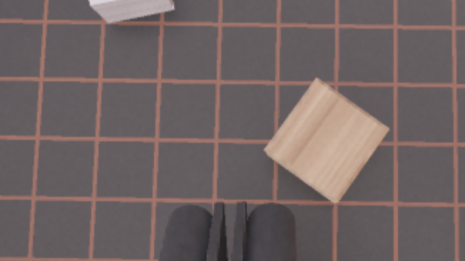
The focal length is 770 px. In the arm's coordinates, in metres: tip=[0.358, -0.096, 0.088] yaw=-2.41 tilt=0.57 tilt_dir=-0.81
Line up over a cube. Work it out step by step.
Cube: at (326, 140)
Where the gripper would land: (266, 234)
Offset right in the picture ≈ 0.020 m
Offset up in the picture ≈ 0.030 m
Picture right, in the arm's axes = (cos(yaw), sin(yaw)) = (cos(-2.41), sin(-2.41)) = (-0.744, -0.668)
Picture up, in the arm's axes = (-sin(yaw), cos(yaw)) = (0.668, -0.744)
Move = offset right × picture right + offset up × picture up = 0.020 × (-0.744, -0.668) + 0.030 × (0.668, -0.744) = (0.005, -0.036) m
New position = tip + move = (0.358, -0.096) + (0.005, -0.036) = (0.363, -0.132) m
Length of the move = √(0.005² + (-0.036)²) = 0.036 m
Lined up before moving (within 0.02 m)? 0.036 ≥ 0.02, so no
